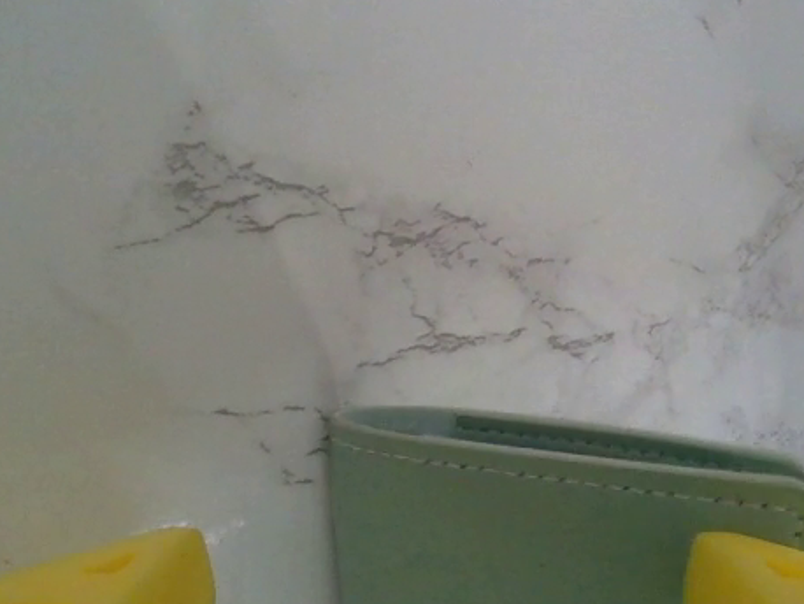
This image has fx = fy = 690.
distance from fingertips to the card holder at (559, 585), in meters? about 0.020 meters
